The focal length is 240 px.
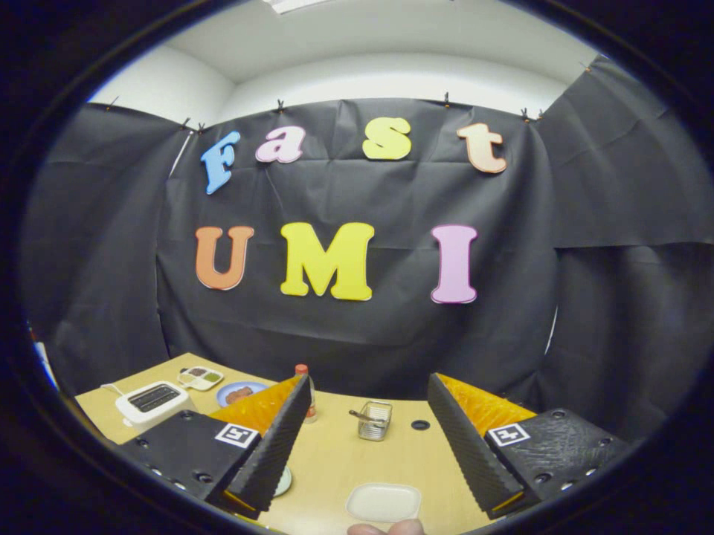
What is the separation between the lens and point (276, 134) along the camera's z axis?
923mm

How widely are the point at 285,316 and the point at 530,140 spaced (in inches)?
53.44

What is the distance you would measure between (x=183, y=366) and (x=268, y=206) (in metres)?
0.879

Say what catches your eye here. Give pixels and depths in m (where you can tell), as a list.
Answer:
- white toaster [152, 402]
- small divided tray [201, 378]: 0.658 m
- orange-capped bottle [312, 410]
- wire basket [373, 420]

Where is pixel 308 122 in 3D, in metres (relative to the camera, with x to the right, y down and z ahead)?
(-0.241, -0.778, 0.903)

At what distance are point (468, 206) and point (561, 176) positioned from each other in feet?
1.431

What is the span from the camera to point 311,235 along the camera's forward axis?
0.894 m

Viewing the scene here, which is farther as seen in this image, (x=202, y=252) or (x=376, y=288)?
(x=202, y=252)

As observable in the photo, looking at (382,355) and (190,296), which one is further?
(190,296)

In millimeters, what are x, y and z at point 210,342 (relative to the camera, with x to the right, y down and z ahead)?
(-693, 392, 911)

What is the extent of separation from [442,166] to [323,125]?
566 mm

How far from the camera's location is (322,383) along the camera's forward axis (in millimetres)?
866

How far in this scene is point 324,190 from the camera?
0.885 m

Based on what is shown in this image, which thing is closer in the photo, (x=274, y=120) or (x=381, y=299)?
(x=381, y=299)

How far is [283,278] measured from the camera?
911 millimetres

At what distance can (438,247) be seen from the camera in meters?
0.809

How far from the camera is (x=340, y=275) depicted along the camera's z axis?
877 mm

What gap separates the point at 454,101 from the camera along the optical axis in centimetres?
78.1
